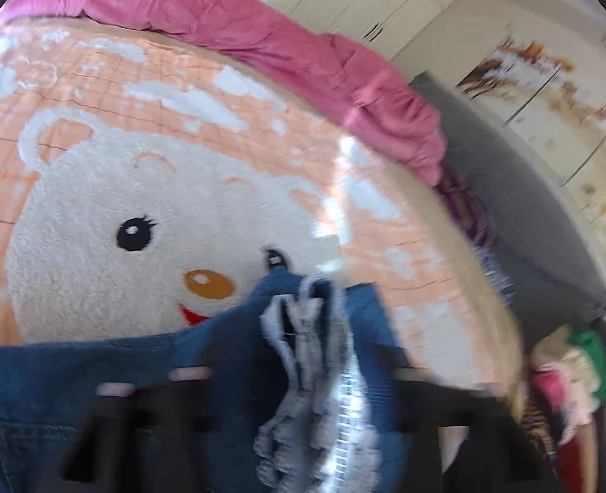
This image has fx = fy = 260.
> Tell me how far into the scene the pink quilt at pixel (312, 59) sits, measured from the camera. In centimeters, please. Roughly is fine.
The depth is 63 centimetres.
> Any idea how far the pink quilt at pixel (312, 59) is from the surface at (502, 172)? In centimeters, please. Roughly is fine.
Estimated: 124 centimetres.
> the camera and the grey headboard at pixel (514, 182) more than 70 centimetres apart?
Yep
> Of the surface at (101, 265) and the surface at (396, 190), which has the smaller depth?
The surface at (101, 265) is nearer.
